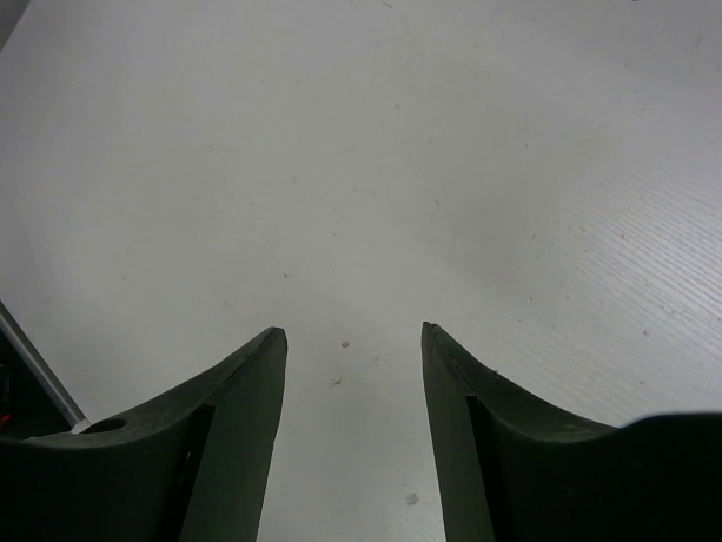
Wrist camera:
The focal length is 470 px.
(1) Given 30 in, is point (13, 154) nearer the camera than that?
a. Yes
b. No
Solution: a.
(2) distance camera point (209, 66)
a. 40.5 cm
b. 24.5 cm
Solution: a.
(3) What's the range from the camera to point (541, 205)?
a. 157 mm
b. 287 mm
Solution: b.
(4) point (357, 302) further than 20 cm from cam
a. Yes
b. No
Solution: a.
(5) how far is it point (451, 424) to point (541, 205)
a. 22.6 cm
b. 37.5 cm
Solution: a.
